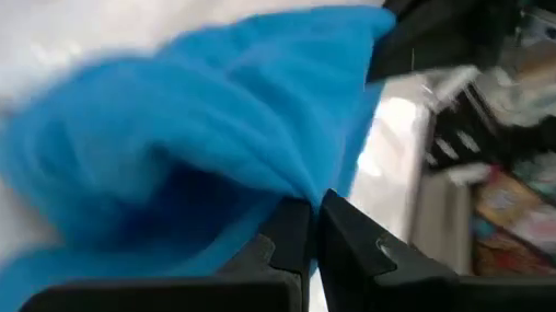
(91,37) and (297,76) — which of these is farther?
(91,37)

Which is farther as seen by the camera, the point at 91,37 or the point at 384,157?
the point at 384,157

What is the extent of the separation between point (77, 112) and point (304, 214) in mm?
107

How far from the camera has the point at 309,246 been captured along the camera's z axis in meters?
0.075

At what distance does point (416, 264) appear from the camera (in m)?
0.062

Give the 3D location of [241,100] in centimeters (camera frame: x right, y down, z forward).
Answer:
(-1.2, -1.8, 11.5)

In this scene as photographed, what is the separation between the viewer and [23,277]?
0.160 m

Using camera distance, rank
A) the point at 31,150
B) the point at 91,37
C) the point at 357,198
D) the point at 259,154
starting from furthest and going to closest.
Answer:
the point at 357,198, the point at 91,37, the point at 31,150, the point at 259,154

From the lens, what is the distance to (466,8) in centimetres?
16.3

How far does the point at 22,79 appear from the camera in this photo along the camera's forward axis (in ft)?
0.610

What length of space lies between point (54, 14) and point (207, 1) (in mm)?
128

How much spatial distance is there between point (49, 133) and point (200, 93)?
7.5 centimetres

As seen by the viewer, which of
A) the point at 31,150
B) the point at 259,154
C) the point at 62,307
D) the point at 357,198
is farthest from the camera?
the point at 357,198

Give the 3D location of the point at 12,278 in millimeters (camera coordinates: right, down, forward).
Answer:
(-119, 55, 159)

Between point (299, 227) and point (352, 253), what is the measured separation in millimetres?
15

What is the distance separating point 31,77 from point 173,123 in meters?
0.130

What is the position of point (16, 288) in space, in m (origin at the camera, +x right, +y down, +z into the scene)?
(-0.115, 0.059, 0.157)

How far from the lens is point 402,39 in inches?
6.77

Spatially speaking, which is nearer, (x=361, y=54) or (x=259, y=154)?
(x=259, y=154)

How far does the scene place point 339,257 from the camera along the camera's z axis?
75 mm

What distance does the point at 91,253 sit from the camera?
0.164m

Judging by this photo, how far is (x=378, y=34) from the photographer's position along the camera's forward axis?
6.94 inches

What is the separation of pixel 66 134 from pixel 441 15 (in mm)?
176
